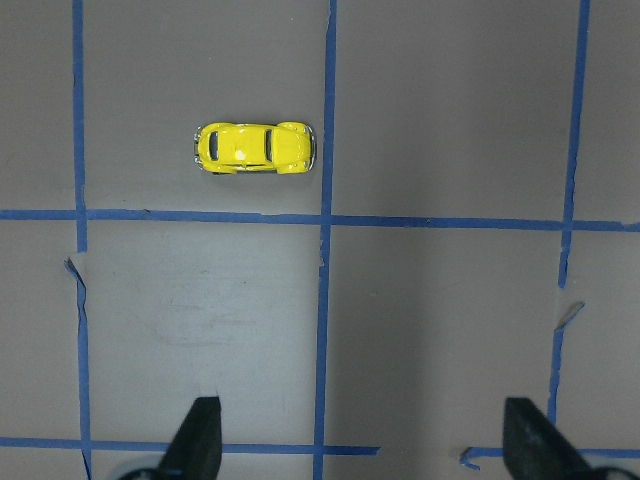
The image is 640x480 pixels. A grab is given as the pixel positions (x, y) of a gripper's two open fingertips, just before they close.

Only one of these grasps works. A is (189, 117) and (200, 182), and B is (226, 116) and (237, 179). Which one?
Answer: B

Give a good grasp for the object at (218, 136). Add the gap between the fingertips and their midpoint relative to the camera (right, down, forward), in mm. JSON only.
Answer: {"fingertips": [[254, 116], [255, 182]], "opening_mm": 62, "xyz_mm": [-67, -86, 443]}

